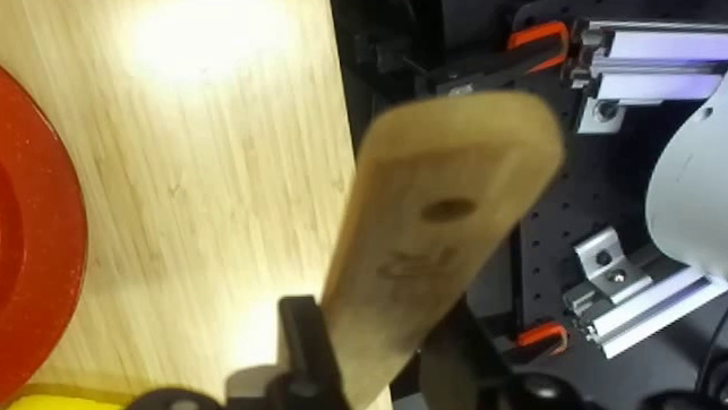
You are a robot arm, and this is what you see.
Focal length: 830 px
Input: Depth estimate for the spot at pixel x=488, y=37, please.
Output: 595 millimeters or so.
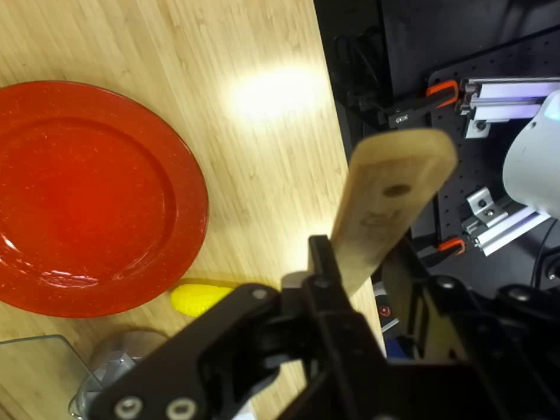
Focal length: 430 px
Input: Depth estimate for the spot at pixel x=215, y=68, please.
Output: 412 millimeters or so.
